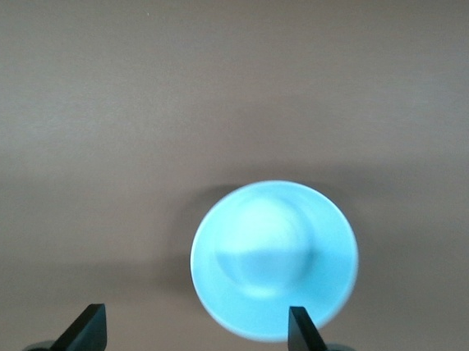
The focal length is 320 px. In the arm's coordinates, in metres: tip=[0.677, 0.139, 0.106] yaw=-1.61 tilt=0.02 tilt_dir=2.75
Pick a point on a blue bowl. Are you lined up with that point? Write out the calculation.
Blue bowl: pixel (274, 259)
Spot straight below the gripper: (207, 260)
Offset right in the image: about 0.055 m
Offset up in the image: about -0.007 m
Image right, in the arm's axes = (cos(yaw), sin(yaw)) = (cos(-1.61), sin(-1.61)) = (-0.039, -0.999)
Image up, in the arm's axes = (-sin(yaw), cos(yaw)) = (0.999, -0.039)
Move = offset right * image right + offset up * image up = 0.055 * (-0.039, -0.999) + (-0.007) * (0.999, -0.039) = (-0.009, -0.055) m
Goal = tip + move = (0.677, 0.139) + (-0.009, -0.055) = (0.668, 0.084) m
Distance to move = sqrt((-0.009)^2 + (-0.055)^2) = 0.056 m
Lined up (within 0.02 m)? 0.056 >= 0.02, so no
